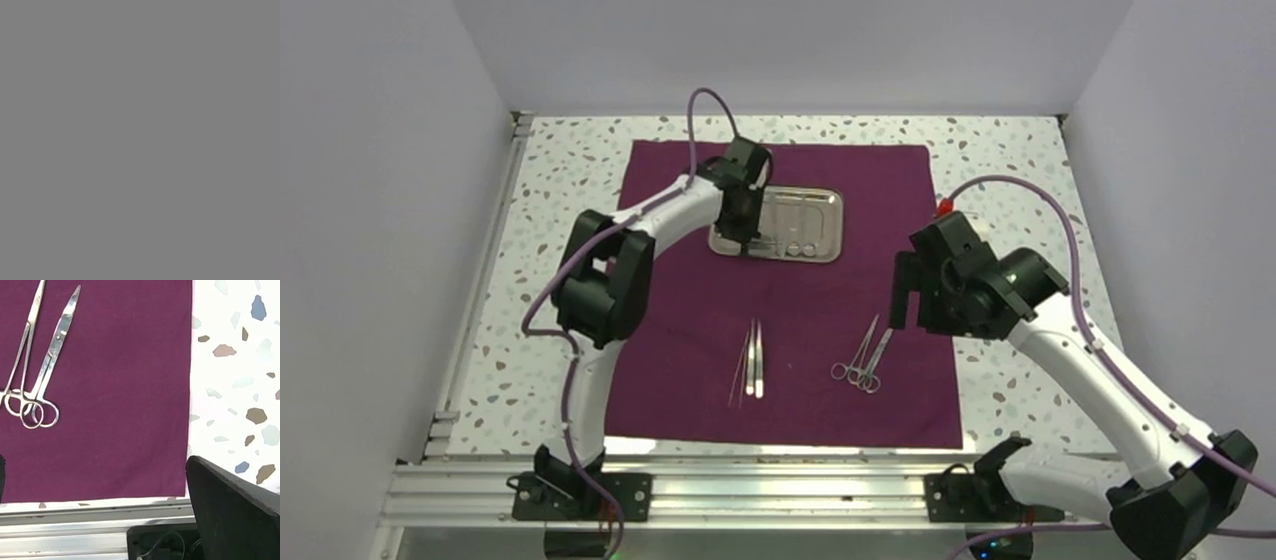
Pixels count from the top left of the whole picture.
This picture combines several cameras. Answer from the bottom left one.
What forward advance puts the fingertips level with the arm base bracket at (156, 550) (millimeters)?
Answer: 39 mm
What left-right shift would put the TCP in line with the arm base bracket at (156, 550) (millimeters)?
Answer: 68 mm to the right
